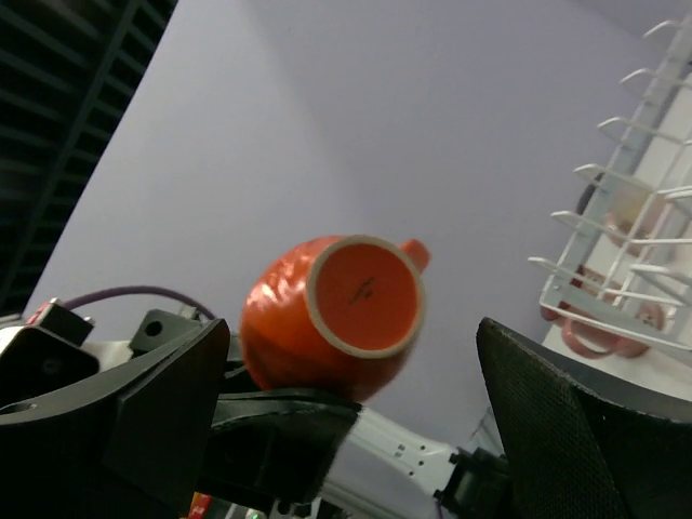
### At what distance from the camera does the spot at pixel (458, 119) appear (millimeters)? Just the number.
795

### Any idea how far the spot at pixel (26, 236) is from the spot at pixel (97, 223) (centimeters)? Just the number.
208.5

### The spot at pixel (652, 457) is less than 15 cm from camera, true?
yes

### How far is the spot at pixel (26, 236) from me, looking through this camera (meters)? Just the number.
2.403

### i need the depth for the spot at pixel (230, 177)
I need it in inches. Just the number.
32.2

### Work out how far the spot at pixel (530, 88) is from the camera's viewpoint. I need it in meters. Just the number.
0.786

